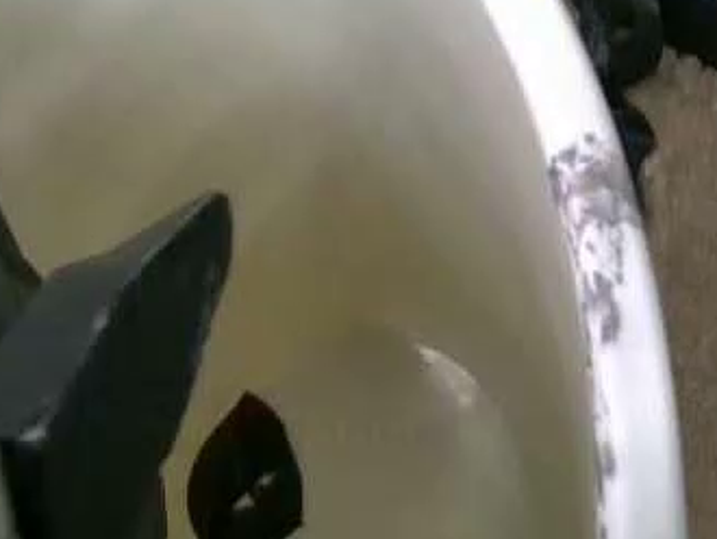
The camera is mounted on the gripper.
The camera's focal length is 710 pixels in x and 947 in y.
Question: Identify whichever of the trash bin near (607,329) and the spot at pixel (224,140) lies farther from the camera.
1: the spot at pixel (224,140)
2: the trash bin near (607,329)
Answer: 1

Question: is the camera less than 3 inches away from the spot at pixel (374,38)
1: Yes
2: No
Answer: 2

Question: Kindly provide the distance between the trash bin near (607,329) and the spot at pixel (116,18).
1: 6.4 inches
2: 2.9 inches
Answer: 1

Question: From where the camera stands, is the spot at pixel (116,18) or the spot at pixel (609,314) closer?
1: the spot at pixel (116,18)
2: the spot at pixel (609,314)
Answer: 2

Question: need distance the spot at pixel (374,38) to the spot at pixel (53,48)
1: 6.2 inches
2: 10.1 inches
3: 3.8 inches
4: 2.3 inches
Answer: 3

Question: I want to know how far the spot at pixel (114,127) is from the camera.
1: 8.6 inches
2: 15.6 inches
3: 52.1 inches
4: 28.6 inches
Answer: 1

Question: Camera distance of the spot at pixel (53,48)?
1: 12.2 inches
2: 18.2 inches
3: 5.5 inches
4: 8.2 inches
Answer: 4

